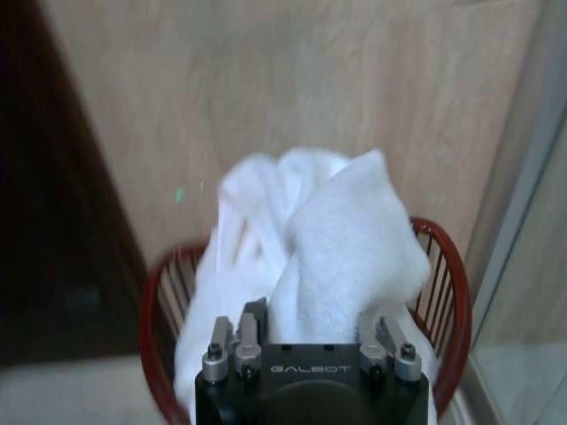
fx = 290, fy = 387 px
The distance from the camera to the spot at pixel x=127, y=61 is 33.4 cm.
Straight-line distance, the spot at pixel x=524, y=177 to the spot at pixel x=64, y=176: 58.1 cm.
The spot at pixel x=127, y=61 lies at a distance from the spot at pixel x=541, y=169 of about 48.5 cm.
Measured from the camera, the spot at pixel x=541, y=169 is 32.4 cm away.
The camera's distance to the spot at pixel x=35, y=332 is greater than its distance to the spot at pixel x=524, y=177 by 40.0 cm.
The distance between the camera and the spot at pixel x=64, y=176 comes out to 38.5 cm.
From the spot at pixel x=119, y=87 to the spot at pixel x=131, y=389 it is 61.9 cm.
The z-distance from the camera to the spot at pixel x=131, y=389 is 73.2 cm.
